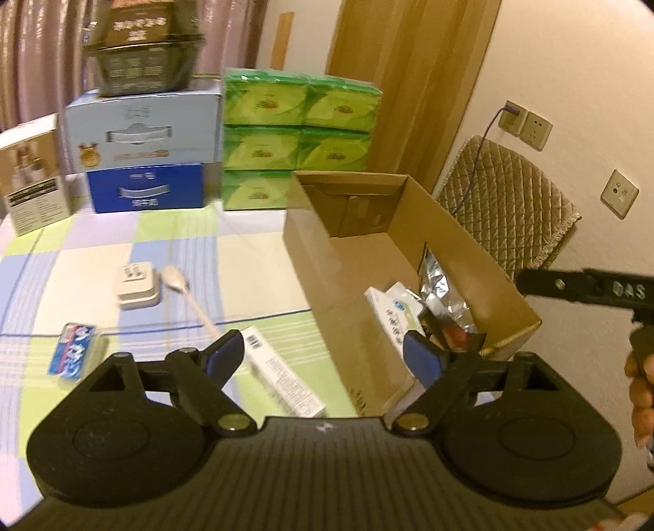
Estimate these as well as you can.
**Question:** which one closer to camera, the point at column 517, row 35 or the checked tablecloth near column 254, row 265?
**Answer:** The checked tablecloth near column 254, row 265

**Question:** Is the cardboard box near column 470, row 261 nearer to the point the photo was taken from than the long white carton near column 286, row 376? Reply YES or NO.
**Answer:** NO

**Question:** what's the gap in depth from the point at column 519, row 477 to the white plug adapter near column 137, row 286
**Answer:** 11.9 inches

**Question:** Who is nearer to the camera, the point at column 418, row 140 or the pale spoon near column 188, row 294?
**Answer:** The pale spoon near column 188, row 294

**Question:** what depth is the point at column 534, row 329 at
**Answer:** 11.3 inches

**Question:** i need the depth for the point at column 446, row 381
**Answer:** 3.1 inches

